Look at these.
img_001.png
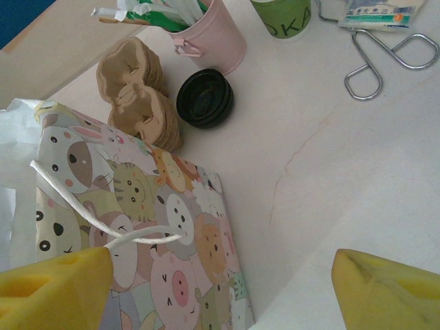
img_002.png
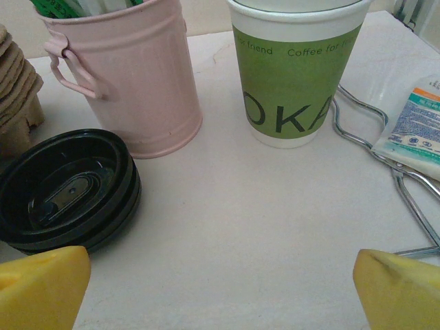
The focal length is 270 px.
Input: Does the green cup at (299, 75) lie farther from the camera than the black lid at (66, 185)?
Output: no
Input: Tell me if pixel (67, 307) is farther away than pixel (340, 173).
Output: no
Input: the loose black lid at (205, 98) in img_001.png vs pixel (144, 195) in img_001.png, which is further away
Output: the loose black lid at (205, 98) in img_001.png
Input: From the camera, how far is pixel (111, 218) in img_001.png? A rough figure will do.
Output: 19 centimeters
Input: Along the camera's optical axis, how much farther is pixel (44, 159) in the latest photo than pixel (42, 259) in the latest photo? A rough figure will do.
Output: 11 centimeters
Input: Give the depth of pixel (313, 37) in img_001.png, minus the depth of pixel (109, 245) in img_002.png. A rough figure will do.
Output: 22 centimeters
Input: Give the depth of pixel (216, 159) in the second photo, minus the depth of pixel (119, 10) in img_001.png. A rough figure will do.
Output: -8 centimeters
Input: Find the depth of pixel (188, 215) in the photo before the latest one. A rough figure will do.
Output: 27 centimeters
